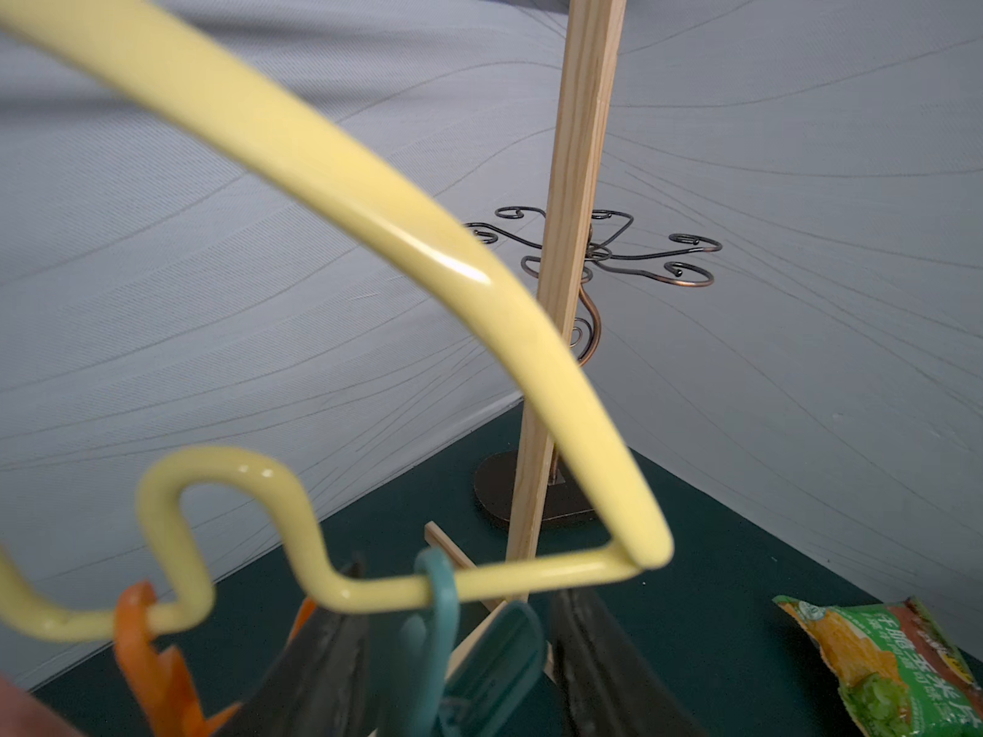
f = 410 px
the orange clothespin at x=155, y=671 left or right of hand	left
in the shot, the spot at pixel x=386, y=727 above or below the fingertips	below
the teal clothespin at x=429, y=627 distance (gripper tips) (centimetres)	2
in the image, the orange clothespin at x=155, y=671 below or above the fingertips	below
